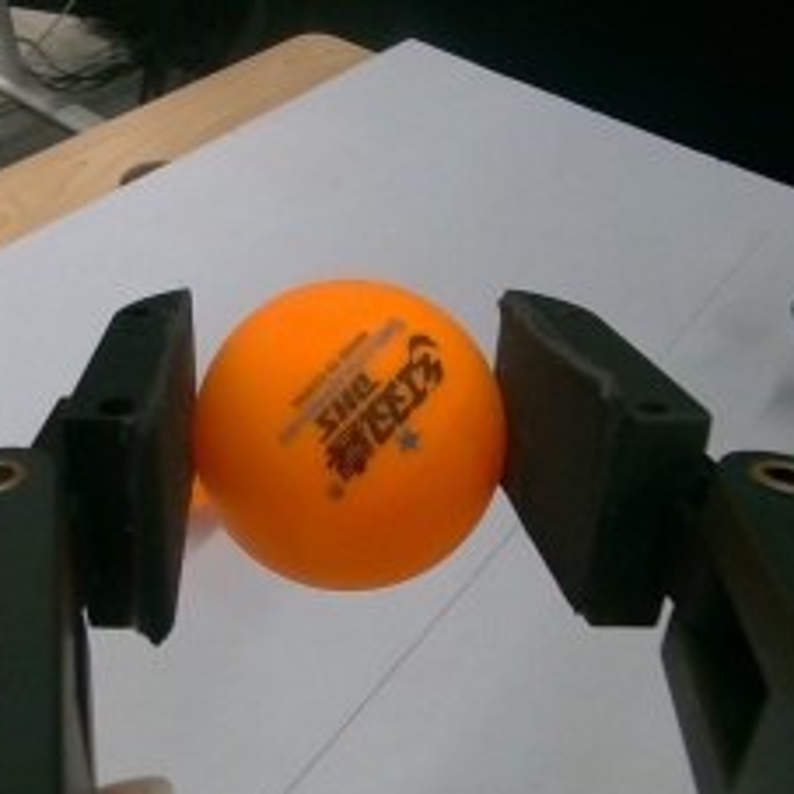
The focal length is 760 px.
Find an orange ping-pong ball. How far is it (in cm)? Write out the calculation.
Location: (351, 403)
Opposite edges: (212, 503), (487, 365)
Size in pixels = √((487 - 212)² + (503 - 365)²) = 308 px
True size ≈ 4.4 cm
Depth = focal length · true size / size in pixels = 760 · 4.4 / 308 = 10.9 cm
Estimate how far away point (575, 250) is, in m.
0.43
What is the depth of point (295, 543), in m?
0.10
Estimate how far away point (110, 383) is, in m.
0.09
